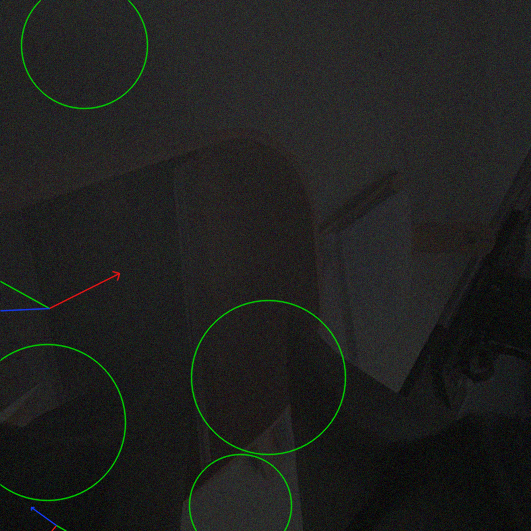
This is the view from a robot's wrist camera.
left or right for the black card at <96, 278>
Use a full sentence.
The side of the gripper that the black card at <96, 278> is on is the left.
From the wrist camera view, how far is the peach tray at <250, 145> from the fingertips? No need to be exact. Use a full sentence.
The distance from the fingertips to the peach tray at <250, 145> is 5 cm.
